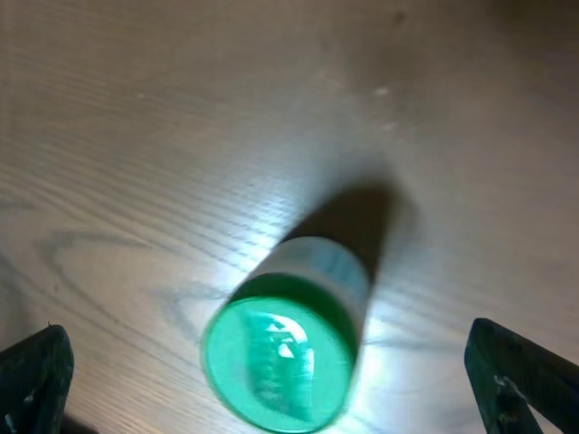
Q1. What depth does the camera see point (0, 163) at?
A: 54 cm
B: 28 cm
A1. B

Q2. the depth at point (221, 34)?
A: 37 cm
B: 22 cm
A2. B

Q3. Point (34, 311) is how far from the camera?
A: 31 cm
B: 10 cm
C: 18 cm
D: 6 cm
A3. A

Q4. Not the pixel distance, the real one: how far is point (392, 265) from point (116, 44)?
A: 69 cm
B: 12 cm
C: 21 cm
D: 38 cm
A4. C

